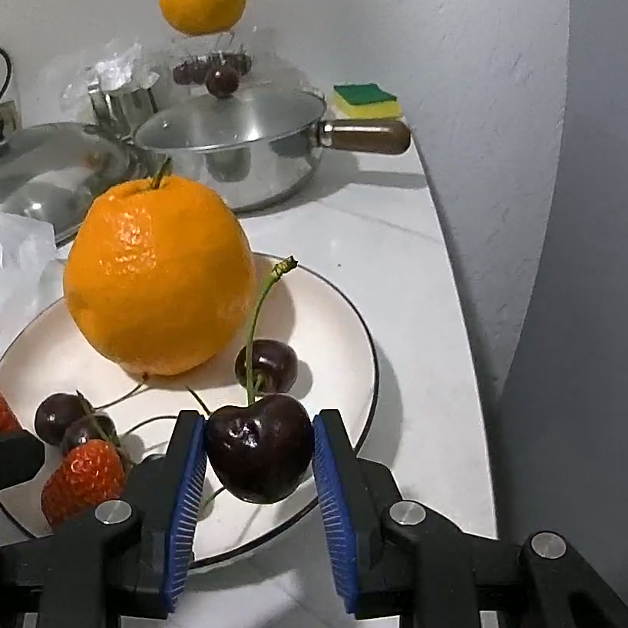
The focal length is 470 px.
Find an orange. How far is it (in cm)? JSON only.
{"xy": [159, 276], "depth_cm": 18.3}
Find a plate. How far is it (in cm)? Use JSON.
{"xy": [309, 314], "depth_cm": 24.0}
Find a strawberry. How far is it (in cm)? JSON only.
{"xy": [87, 477], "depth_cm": 14.9}
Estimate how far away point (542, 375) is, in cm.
46.1
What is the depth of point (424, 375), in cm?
22.2
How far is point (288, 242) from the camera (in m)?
0.334
